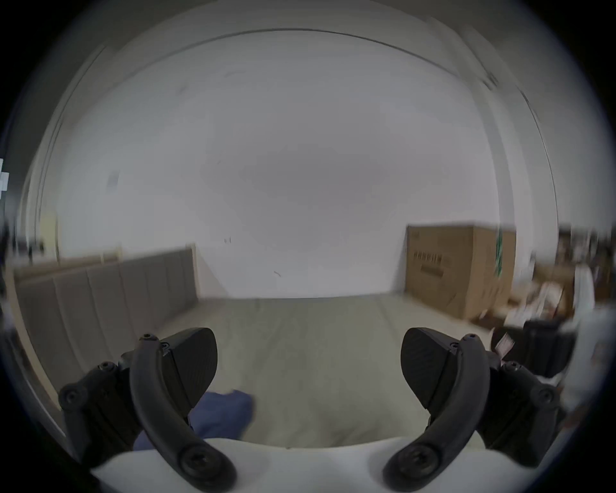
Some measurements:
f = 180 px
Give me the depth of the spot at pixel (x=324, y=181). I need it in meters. The depth is 1.156 m.
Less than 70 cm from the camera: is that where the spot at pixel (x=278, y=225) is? Nope
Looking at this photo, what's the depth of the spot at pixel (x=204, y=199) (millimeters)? Around 1110 mm.
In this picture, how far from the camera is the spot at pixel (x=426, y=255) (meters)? Looks like 0.982 m.
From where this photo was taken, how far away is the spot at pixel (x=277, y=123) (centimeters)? Close to 110.3 cm.
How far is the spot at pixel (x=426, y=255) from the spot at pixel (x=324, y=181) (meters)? Straight line: 0.811 m.
